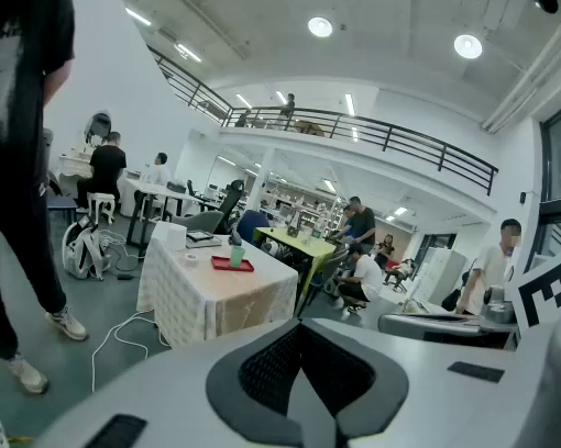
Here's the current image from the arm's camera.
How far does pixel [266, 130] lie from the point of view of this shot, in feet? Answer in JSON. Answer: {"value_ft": 13.7}
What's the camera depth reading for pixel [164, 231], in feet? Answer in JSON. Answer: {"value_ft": 2.4}
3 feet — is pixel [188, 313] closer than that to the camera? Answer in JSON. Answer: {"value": true}
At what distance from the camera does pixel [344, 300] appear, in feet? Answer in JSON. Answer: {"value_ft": 6.5}
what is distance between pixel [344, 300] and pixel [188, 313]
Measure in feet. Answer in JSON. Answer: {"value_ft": 6.6}
